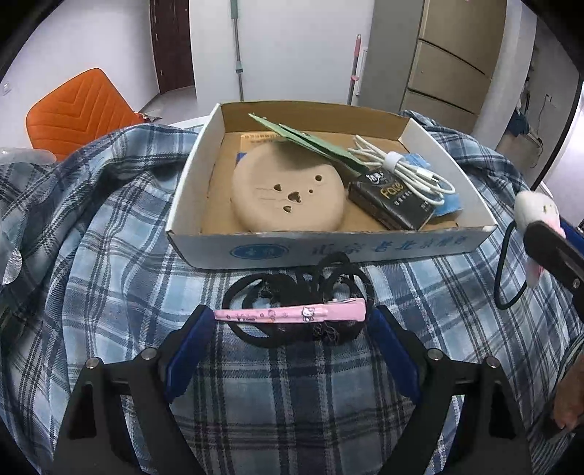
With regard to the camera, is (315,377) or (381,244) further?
(381,244)

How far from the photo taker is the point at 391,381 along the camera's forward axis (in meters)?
0.101

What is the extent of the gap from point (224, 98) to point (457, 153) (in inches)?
47.69

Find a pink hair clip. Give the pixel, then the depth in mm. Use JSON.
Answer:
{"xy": [292, 314], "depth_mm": 106}

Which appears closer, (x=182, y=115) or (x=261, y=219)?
(x=261, y=219)

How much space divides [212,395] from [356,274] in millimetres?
109

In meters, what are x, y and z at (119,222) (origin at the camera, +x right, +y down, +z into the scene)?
(-0.140, -0.019, 0.143)

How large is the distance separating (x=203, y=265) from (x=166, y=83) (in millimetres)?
4122

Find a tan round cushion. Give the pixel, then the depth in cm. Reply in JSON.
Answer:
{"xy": [288, 192], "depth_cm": 14.4}

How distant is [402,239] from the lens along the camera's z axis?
0.396 ft

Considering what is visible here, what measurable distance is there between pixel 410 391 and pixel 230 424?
0.088m

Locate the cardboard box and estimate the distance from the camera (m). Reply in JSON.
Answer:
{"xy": [328, 249], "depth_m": 0.123}

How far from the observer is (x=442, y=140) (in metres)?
0.239

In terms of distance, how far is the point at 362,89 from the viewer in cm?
104.7

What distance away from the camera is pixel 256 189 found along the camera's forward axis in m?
0.137

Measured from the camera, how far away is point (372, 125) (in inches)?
9.35

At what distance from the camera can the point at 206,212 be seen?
160mm

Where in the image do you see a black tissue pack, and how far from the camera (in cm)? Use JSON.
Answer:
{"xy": [390, 199], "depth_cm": 15.5}

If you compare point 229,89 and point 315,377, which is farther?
point 229,89

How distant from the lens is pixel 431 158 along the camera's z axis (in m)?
0.206

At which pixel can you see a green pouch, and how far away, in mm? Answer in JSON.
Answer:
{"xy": [314, 143], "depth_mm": 145}

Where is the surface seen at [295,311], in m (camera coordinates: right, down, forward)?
(0.002, 0.031, 0.105)

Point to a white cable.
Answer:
[405, 172]
